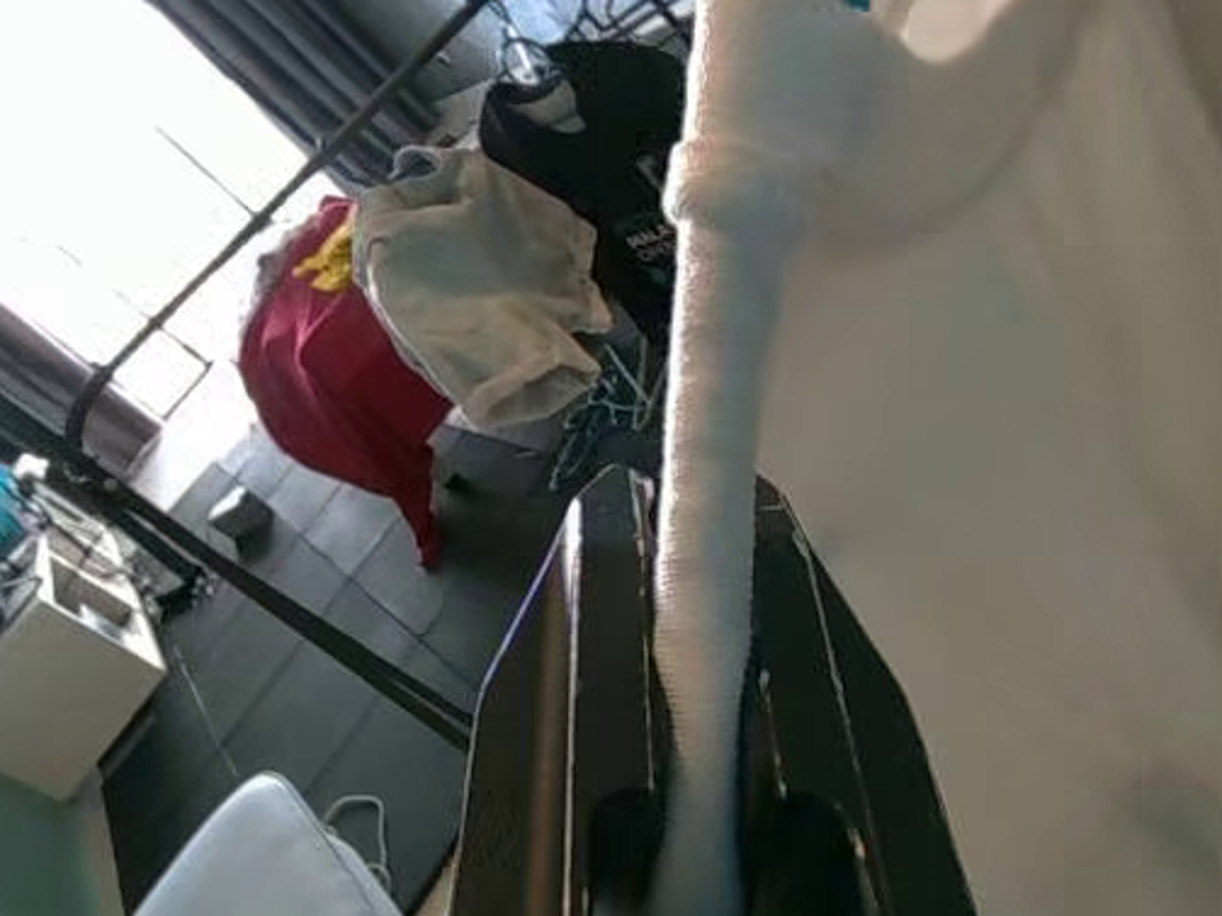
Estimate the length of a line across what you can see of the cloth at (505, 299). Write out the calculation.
True size ≈ 29.9 cm
Edge pixels: (391, 185), (590, 385)
Size in the image = √((590 − 391)² + (385 − 185)²) = 282 px
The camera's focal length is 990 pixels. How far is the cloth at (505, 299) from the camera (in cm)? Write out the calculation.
Depth = focal length × true size ÷ size in the image = 990 × 29.9 ÷ 282 = 105.0 cm
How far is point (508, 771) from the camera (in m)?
0.068
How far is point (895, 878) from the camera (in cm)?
6.2
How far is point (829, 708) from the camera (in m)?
0.069
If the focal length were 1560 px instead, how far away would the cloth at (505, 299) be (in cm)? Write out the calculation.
Depth = focal length × true size ÷ size in the image = 1560 × 29.9 ÷ 282 = 165.4 cm
